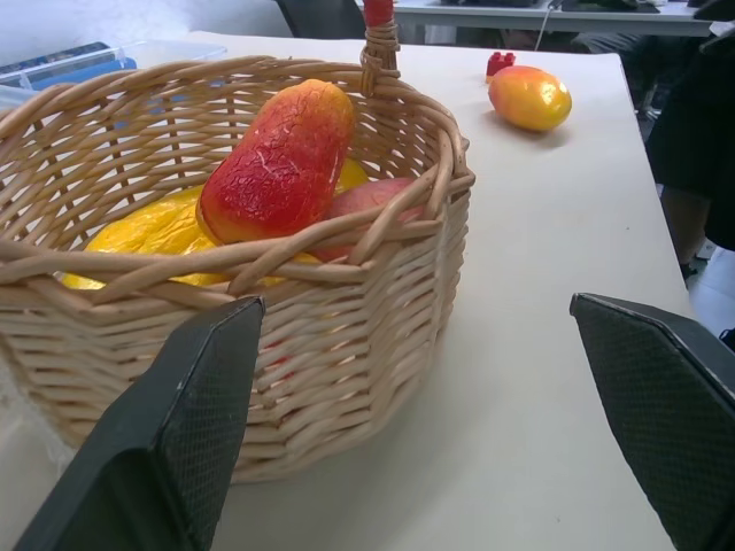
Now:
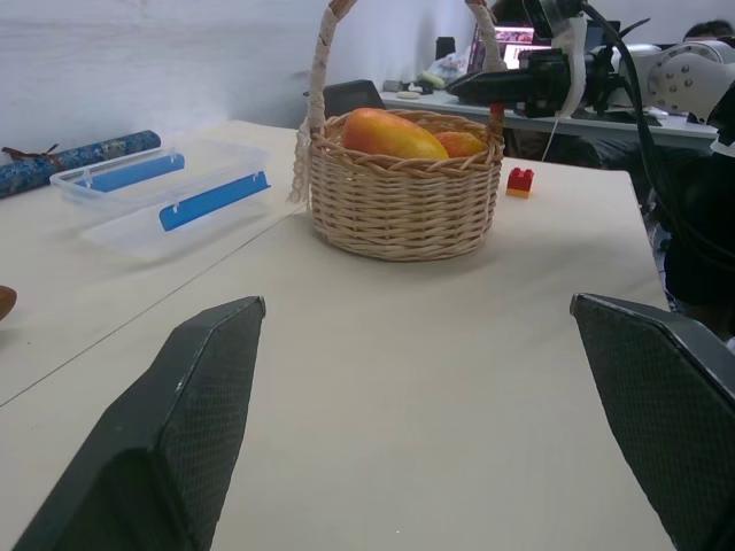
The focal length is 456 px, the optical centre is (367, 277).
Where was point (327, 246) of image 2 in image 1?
hidden
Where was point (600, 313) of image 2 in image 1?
on the gripper
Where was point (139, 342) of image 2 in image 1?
hidden
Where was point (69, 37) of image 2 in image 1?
out of view
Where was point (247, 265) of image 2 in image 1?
hidden
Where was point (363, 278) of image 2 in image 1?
hidden
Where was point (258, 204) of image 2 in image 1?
hidden
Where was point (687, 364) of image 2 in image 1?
on the gripper
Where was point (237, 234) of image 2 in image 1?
hidden
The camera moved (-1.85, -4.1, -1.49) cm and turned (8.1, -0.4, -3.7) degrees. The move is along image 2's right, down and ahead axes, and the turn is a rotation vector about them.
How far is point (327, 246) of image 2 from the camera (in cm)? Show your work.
Same point in image 1: hidden, so can't triangulate
Estimated depth ≈ 44.4 cm
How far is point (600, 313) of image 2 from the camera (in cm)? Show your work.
Same point in image 1: it moves with the camera, so can't triangulate
Estimated depth ≈ 9.1 cm
